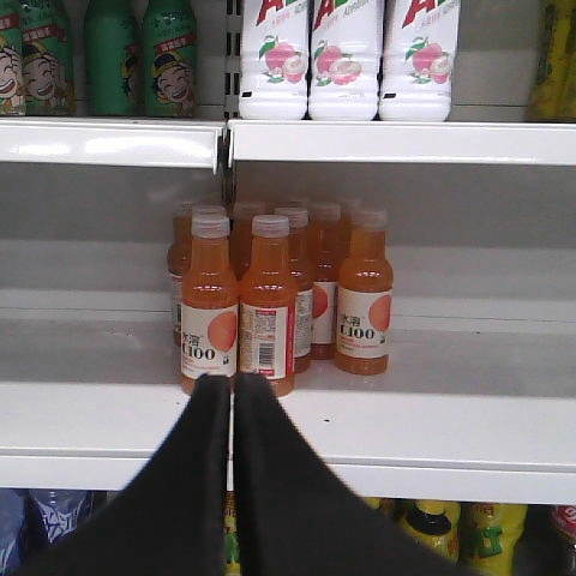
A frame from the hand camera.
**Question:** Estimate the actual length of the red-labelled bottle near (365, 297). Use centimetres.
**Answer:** It's about 19.5 centimetres long.

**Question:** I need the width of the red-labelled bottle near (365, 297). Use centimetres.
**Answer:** Just about 6.0 centimetres.

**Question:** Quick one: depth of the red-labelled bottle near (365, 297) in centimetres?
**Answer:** Looks like 68.6 centimetres.

